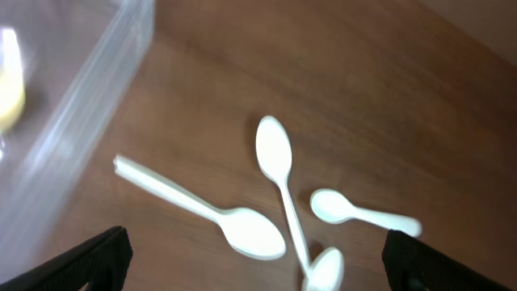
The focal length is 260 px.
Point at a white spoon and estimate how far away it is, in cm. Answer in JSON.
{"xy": [252, 234], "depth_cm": 24.7}
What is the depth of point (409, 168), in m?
0.332
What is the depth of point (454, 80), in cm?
39.0
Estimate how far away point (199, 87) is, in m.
0.258
